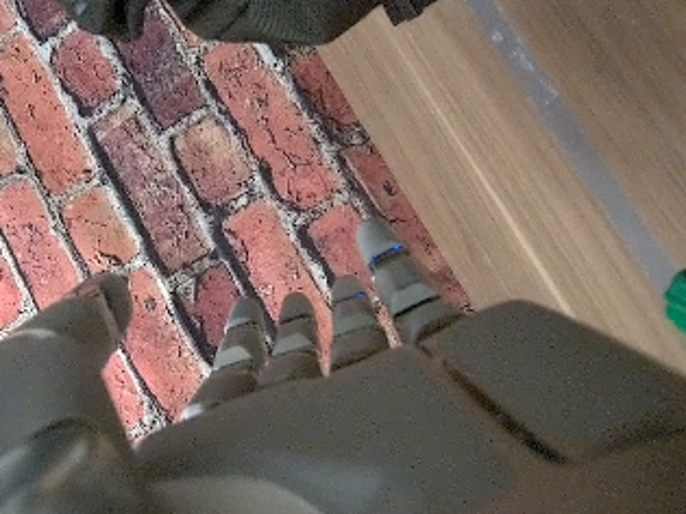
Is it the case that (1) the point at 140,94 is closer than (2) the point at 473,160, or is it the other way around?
(2) the point at 473,160

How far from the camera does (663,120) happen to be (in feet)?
0.658

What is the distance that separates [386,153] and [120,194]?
0.878ft

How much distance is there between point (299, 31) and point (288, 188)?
11.75 inches

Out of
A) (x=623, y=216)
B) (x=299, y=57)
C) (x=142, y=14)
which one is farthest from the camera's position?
(x=299, y=57)

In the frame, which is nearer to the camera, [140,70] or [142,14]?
[142,14]

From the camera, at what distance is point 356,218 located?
49.8 cm

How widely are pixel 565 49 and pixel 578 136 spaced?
0.037 m

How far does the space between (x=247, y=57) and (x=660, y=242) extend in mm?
389

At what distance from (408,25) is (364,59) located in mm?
96

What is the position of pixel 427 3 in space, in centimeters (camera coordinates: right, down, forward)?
(3.9, -12.1, 27.7)

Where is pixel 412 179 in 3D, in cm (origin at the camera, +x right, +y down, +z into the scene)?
(5.3, -6.2, 45.8)

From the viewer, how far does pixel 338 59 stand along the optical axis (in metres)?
0.458

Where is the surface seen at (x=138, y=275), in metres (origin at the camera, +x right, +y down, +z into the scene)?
(-0.208, 0.017, 0.459)

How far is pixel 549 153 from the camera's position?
26.7 cm

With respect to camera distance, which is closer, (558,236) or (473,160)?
(558,236)

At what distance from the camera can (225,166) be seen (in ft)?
1.590

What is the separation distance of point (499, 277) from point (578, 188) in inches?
6.08

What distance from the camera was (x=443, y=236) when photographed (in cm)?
47.5

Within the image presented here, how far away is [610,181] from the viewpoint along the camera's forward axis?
24.0 cm

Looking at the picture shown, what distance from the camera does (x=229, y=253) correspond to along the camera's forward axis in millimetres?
477

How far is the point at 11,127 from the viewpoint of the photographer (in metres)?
0.467

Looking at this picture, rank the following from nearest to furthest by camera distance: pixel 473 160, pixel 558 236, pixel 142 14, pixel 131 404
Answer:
1. pixel 142 14
2. pixel 558 236
3. pixel 473 160
4. pixel 131 404
